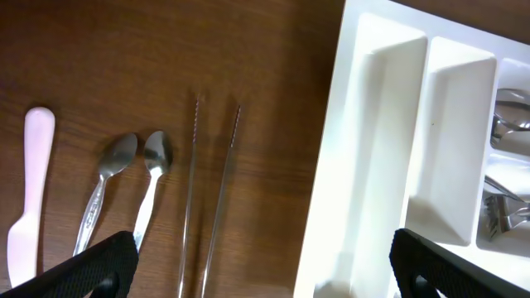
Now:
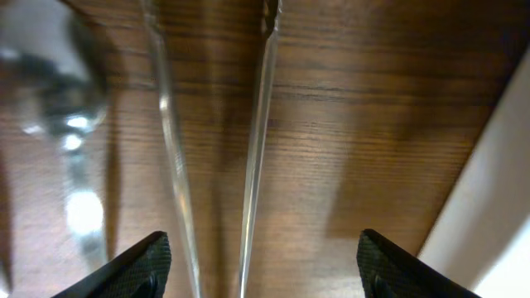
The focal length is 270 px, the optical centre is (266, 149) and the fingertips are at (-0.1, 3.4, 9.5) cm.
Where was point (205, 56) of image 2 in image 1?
[207, 154]
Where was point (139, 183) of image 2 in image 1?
[168, 204]
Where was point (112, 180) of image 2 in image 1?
[158, 201]
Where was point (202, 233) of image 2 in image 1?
[191, 237]
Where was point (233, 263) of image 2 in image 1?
[203, 262]
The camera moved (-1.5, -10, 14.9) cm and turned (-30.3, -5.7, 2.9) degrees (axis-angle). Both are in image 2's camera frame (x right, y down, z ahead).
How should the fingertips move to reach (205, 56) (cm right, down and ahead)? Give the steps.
Match in image 1: (207, 154)
Lens distortion: small
With the camera's turn undone = (207, 154) rotated by (30.3, 5.7, -2.9) degrees = (225, 2)
Shift in y = 2 − 56 = -54 px
Pixels from centre = 2 − 149 = -147 px
Depth = (focal length × move down − pixels from centre × move ahead) ÷ shift = (270 × (-10) − (-147) × 14.9) ÷ (-54) = (-2700 − (-2190.3)) ÷ (-54) = -509.7 ÷ (-54) = 9.4 cm
Right of the camera = (x − centre x) × depth ÷ focal length = (205 − 266) × 9.4 ÷ 270 = -2.1 cm
Down from the camera = (y − centre y) × depth ÷ focal length = (56 − 149) × 9.4 ÷ 270 = -3.2 cm
From the fingertips = (right, down, depth) − fingertips = (-2.1, -3.2, 9.4) − (-0.1, 3.4, 9.5) = (-2.0, -6.6, -0.1) cm
Between the fingers? no
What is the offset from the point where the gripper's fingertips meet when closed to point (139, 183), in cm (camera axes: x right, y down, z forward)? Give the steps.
Match in image 1: (168, 204)
Lens distortion: small
With the camera's turn undone = (168, 204) rotated by (30.3, 5.7, -2.9) degrees = (195, 62)
Shift in y = 62 − 183 = -121 px
Pixels from centre = 62 − 149 = -87 px
Depth = (focal length × move down − pixels from centre × move ahead) ÷ shift = (270 × (-10) − (-87) × 14.9) ÷ (-121) = (-2700 − (-1296.3)) ÷ (-121) = -1403.7 ÷ (-121) = 11.6 cm
Right of the camera = (x − centre x) × depth ÷ focal length = (139 − 266) × 11.6 ÷ 270 = -5.5 cm
Down from the camera = (y − centre y) × depth ÷ focal length = (183 − 149) × 11.6 ÷ 270 = 1.5 cm
From the fingertips = (right, down, depth) − fingertips = (-5.5, 1.5, 11.6) − (-0.1, 3.4, 9.5) = (-5.4, -1.9, 2.1) cm
Between the fingers? no
